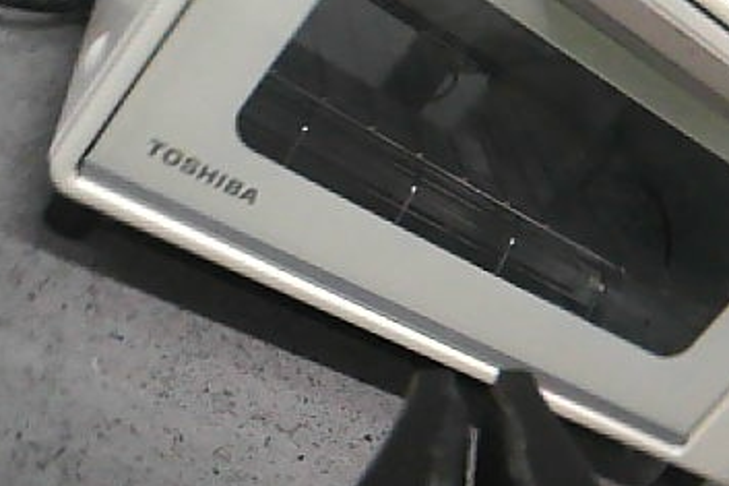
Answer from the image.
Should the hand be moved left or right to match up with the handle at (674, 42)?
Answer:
Right.
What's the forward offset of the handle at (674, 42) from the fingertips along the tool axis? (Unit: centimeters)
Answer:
About 23.3 cm.
